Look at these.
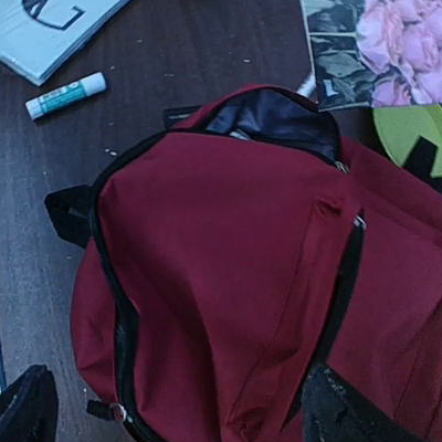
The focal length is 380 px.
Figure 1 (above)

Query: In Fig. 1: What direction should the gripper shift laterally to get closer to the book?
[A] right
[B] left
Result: B
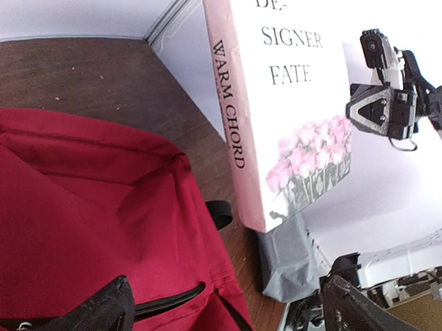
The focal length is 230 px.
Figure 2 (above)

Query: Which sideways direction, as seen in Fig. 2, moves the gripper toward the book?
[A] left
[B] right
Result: B
